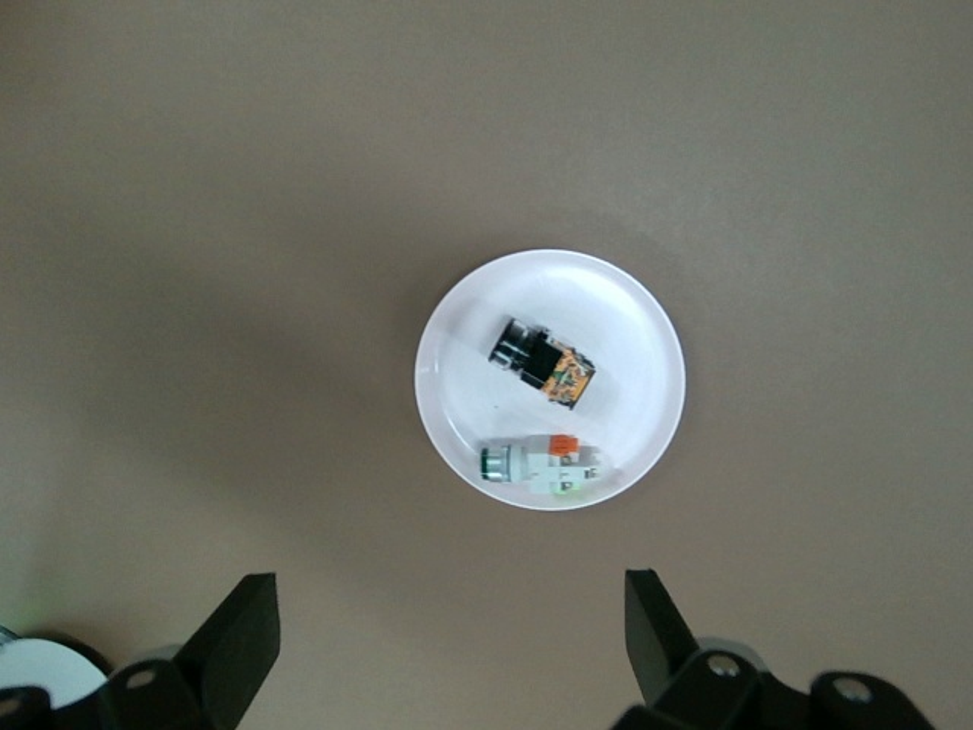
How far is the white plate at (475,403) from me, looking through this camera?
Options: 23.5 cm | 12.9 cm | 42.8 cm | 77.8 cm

42.8 cm

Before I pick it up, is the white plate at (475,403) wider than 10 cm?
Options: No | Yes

Yes

